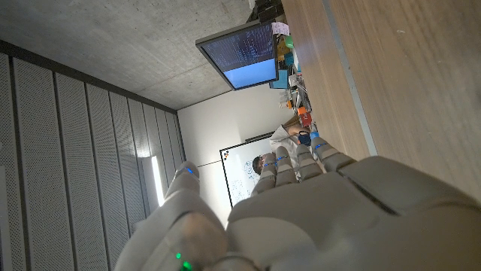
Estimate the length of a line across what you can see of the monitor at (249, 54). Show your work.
Real size ≈ 35.7 cm
Opposite edges: (213, 66), (275, 47)
Size in the image = √((275 - 213)² + (66 - 47)²) = 65 px
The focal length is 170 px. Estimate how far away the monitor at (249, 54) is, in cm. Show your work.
Distance = focal length × real size / size in the image = 170 × 35.7 / 65 = 93.4 cm
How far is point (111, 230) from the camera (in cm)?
132.5
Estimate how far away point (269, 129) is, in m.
2.34
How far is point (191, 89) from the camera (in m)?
2.15
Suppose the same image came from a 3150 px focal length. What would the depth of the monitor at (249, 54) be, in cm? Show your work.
Distance = focal length × real size / size in the image = 3150 × 35.7 / 65 = 1730.1 cm
